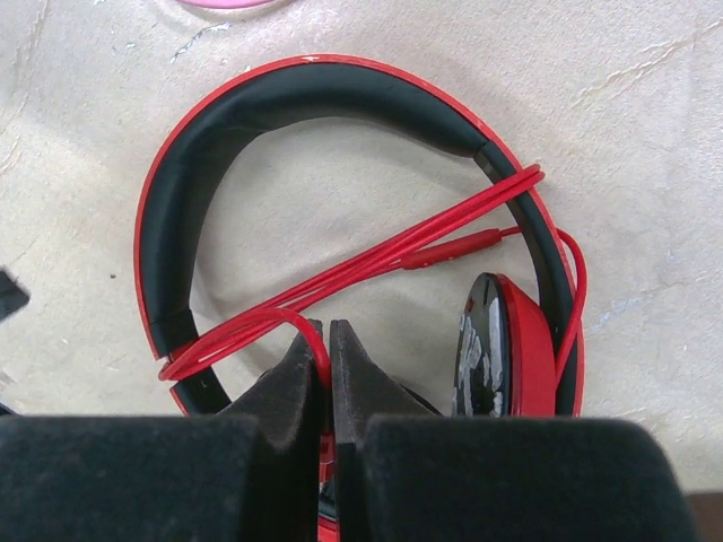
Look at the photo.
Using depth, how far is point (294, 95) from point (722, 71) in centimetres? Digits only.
15.9
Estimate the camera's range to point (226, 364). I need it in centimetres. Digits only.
24.5
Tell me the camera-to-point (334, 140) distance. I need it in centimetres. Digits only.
21.0
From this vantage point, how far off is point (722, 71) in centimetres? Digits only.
19.0
